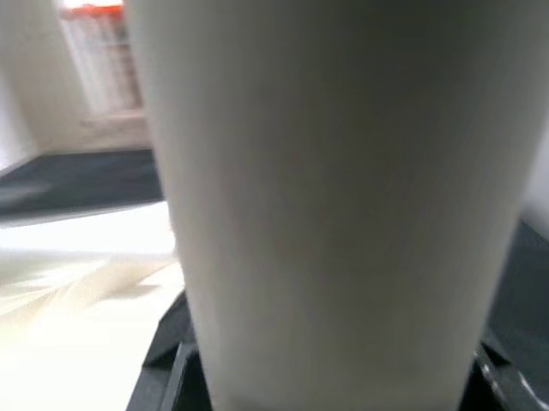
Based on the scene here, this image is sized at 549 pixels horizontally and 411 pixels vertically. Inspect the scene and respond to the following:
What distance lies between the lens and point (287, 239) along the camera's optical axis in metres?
0.046

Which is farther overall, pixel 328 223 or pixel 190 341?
pixel 190 341

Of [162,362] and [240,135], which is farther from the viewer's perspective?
[162,362]

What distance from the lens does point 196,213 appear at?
0.051 metres

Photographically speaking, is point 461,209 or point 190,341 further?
point 190,341

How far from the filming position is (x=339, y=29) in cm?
3.5

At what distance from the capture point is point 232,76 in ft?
0.128

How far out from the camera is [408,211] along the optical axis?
4.3 cm

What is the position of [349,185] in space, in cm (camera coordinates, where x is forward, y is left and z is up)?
(4.1, -0.9, 0.2)

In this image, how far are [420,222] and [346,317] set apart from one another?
1.8 centimetres

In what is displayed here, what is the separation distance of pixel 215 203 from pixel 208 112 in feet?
0.041

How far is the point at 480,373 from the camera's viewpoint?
0.062 meters

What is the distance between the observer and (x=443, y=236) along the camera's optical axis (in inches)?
1.76

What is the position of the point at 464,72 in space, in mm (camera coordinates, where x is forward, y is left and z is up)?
(36, -20, 14)

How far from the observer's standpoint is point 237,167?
4.4 cm

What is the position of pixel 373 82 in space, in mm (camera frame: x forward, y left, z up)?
(36, -10, 13)

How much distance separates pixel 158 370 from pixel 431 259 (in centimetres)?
5.1

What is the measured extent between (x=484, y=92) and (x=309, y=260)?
0.095 ft

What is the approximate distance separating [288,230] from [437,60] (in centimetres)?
2.6

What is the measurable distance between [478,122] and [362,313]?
30 mm

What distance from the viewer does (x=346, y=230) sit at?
0.044 meters
